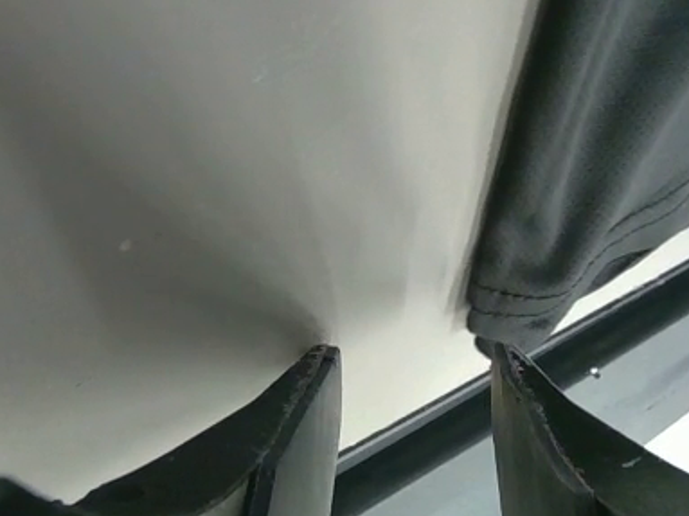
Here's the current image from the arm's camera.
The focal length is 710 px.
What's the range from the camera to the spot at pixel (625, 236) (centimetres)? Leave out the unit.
18.9
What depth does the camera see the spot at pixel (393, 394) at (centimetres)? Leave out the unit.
18.5
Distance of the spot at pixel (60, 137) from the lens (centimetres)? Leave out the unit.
9.1
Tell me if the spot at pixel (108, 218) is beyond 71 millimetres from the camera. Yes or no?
yes
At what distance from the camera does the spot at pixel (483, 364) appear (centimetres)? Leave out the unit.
20.7
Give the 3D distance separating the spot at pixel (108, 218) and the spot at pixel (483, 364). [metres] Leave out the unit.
0.133
